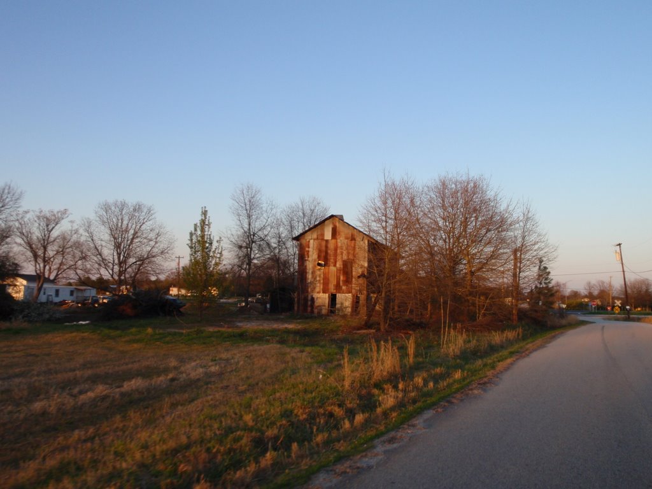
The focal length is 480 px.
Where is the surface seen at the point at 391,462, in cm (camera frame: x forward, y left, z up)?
(562, -77, -253)

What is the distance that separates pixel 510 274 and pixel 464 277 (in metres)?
3.27

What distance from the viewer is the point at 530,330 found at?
3341cm

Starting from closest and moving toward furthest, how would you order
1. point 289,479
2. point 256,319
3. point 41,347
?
1. point 289,479
2. point 41,347
3. point 256,319

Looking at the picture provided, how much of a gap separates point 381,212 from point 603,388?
16241 mm

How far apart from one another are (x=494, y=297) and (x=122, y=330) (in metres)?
23.1

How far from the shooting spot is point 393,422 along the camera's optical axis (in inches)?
297

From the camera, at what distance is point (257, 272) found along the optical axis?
5359 cm

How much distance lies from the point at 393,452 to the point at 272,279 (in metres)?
48.6

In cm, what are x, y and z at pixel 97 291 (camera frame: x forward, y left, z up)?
(7069, 3338, -694)

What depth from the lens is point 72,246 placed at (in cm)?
5634

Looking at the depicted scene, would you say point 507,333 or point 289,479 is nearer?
point 289,479

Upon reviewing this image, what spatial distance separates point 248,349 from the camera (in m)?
18.5

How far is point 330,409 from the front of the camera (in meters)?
8.53

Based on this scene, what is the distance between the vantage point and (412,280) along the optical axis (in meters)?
26.7

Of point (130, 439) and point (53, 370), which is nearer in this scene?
point (130, 439)

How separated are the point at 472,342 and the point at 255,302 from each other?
41611 mm

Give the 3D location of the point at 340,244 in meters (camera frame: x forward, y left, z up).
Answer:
(41.06, -1.27, -0.03)

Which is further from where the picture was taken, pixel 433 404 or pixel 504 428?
pixel 433 404

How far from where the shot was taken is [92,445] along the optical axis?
21.7 ft

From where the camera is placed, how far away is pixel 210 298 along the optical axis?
2909 cm

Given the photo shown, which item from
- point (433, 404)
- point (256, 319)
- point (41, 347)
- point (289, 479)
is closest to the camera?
point (289, 479)

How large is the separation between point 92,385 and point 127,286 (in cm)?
4852
